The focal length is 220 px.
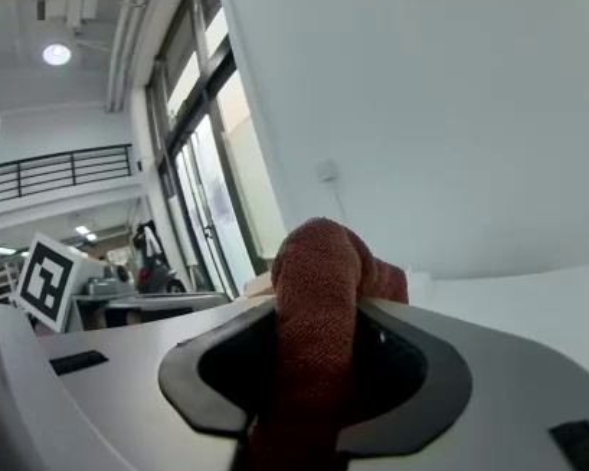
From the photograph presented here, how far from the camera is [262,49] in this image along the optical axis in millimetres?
873

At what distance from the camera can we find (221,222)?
2.292 metres

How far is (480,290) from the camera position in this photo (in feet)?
1.608

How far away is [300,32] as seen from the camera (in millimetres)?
703

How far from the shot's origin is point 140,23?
209.0cm

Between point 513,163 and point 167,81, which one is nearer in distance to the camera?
point 513,163

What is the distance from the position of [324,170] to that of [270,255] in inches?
47.94

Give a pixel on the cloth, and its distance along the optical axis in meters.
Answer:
[317, 300], 0.085 meters

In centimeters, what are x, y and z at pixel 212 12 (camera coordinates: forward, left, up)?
(152.3, 97.4, 234.5)

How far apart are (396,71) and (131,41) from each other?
15.069 ft

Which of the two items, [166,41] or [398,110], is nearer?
[398,110]

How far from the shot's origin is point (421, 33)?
43.0 cm

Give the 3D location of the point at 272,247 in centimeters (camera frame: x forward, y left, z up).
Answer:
(188.0, 18.4, -10.1)

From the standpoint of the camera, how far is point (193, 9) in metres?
1.625

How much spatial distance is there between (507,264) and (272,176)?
1.055 m

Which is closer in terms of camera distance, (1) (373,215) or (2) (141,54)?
(1) (373,215)

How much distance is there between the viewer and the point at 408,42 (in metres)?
0.469

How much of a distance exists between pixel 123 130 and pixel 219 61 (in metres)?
3.864
